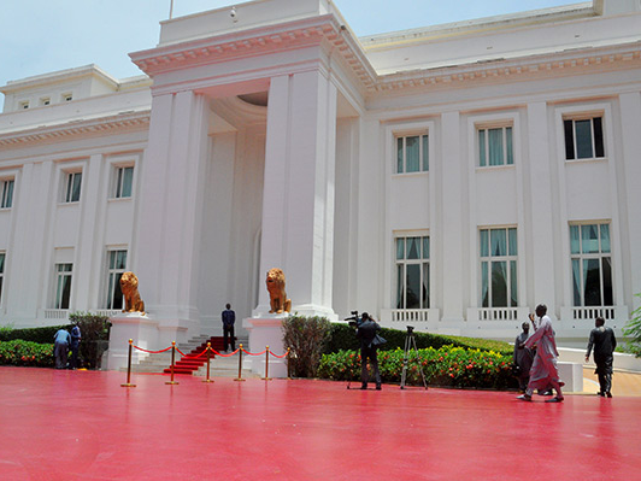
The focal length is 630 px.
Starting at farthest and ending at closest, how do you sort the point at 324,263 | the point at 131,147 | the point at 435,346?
the point at 131,147
the point at 324,263
the point at 435,346

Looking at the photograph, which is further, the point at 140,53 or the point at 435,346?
the point at 140,53

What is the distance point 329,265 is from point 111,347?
287 inches

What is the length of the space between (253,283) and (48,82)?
21601mm

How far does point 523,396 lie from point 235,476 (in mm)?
8377

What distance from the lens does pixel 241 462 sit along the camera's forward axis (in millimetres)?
5055

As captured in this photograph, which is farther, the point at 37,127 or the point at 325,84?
the point at 37,127

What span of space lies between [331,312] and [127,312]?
638cm

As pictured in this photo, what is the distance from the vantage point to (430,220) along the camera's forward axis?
2280 centimetres

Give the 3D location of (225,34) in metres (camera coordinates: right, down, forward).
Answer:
(-3.17, -6.90, 21.01)

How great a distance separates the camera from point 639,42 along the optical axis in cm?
2080

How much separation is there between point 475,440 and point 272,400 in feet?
15.7

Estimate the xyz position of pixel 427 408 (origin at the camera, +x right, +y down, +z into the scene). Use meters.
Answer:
(1.67, 2.62, 9.89)

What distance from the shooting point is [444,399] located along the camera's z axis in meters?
11.5

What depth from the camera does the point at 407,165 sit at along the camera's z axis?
24.0 meters

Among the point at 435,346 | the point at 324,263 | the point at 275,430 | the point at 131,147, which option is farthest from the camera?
the point at 131,147

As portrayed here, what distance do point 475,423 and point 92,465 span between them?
491cm

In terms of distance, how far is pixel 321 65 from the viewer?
2043cm

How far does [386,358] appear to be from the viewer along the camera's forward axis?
1602cm

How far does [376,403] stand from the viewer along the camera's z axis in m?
10.6

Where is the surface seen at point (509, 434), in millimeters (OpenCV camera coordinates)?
(2085, 2146, 7002)

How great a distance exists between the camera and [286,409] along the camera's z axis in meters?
9.28

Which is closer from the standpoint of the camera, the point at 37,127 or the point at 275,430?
the point at 275,430
